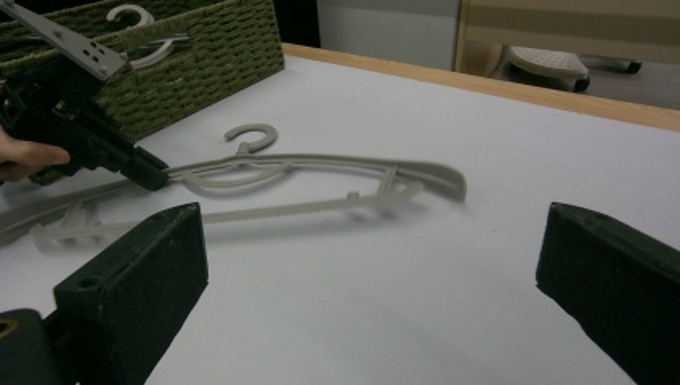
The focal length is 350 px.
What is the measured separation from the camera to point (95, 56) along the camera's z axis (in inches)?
10.96

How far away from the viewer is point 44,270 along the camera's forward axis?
287 mm

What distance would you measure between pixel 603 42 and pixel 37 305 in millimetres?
1560

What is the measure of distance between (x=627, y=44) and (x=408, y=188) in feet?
4.276

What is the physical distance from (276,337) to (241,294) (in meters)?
0.045

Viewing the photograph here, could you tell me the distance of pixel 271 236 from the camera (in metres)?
0.292

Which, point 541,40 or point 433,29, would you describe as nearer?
point 541,40

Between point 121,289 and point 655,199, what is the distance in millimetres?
366

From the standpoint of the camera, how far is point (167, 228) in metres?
0.074

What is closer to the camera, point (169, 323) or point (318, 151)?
point (169, 323)

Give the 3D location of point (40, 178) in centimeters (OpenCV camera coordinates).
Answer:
(-32.8, -1.4, 38.0)

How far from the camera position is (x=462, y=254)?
0.847 ft

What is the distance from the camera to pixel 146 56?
42.5 centimetres

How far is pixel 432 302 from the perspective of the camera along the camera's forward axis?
0.231 meters

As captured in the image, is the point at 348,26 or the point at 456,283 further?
the point at 348,26

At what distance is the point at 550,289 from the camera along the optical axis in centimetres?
8.8

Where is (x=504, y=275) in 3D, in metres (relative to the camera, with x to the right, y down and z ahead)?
(0.115, 0.058, 0.241)

